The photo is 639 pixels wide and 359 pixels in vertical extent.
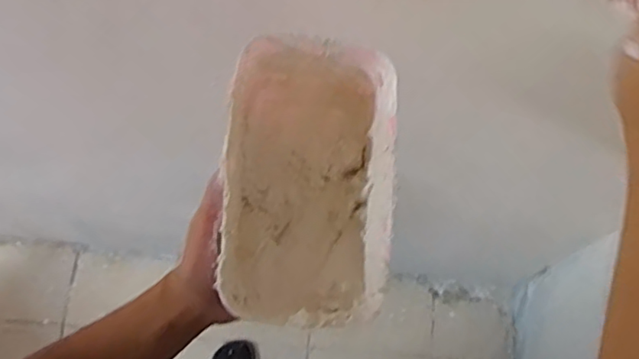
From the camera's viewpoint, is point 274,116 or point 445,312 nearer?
point 274,116

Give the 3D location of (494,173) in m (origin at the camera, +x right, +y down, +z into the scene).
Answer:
(0.404, -0.013, 1.382)

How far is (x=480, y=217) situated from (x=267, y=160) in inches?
41.94

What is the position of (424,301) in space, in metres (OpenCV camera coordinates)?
(0.255, 0.296, 1.449)

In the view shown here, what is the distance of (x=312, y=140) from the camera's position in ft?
1.492

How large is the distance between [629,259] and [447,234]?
1154mm

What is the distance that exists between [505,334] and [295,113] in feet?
3.737

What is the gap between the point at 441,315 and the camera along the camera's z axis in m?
1.442

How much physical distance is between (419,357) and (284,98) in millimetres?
1122

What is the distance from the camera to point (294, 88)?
1.476ft

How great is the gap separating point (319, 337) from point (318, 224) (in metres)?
1.038

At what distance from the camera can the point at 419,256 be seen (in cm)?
144.0

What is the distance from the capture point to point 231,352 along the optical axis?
135.9 centimetres

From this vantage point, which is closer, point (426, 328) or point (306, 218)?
point (306, 218)

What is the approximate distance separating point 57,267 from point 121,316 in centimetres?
112.0

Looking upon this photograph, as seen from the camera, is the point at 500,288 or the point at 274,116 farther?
the point at 500,288

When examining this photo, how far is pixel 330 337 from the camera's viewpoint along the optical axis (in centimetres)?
142.4

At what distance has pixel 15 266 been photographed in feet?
4.707

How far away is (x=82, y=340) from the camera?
44.7 cm

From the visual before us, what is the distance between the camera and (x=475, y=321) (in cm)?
142.8

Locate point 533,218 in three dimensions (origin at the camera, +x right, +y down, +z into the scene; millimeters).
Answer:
(495, 90, 1385)
